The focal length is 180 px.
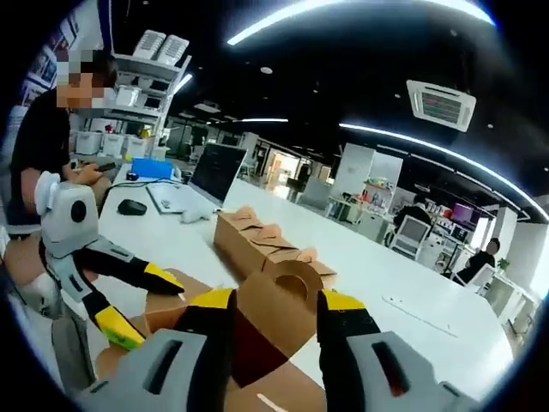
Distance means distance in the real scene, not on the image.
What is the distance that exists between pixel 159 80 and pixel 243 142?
344.0cm

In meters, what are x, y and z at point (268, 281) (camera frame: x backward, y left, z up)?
(-0.173, 0.008, -0.077)

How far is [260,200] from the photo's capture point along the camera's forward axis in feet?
3.657

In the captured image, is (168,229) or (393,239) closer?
(168,229)

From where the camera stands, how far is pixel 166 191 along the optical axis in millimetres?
678

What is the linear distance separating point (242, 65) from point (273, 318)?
376.6 cm

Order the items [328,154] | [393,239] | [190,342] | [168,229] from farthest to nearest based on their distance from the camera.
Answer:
[328,154], [393,239], [168,229], [190,342]

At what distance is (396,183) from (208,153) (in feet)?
12.698

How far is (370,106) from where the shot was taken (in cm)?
266.7

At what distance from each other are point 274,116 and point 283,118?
28.5cm

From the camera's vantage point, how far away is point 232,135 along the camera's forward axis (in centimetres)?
515.3

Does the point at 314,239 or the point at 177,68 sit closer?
the point at 314,239

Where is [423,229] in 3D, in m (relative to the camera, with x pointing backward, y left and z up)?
(-1.910, -2.051, -0.323)

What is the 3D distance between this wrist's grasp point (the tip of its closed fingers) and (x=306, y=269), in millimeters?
43

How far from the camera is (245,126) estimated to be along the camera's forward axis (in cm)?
509.2

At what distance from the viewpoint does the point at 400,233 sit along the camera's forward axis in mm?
2144

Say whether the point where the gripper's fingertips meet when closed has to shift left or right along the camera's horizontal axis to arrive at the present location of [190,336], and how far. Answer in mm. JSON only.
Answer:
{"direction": "left", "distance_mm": 44}

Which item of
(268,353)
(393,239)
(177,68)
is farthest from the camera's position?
(393,239)

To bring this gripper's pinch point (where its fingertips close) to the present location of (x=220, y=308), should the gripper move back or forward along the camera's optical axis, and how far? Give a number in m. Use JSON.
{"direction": "back", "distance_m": 0.050}

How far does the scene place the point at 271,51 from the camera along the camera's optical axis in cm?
204.9

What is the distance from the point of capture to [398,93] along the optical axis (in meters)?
1.867

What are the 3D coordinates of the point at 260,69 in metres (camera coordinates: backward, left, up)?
(-2.616, 0.308, 2.531)

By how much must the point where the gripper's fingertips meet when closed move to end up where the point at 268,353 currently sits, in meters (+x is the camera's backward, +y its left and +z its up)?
(-0.004, 0.019, -0.086)

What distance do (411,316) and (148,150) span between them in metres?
2.445

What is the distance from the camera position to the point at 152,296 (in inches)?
5.36

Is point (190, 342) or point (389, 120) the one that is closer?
point (190, 342)

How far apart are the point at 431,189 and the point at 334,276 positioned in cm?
628.4
